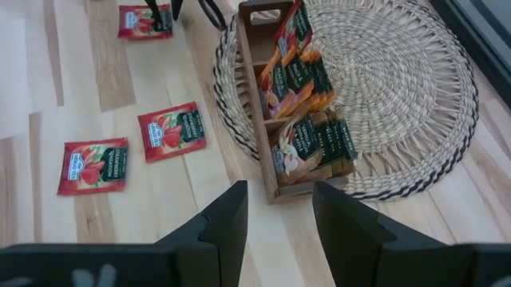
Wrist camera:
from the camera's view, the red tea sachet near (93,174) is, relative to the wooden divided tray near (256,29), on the left.
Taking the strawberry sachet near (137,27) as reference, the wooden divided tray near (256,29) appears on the right side in the photo.
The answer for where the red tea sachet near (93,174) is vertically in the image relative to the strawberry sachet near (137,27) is down.
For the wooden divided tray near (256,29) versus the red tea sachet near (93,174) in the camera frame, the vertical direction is up.
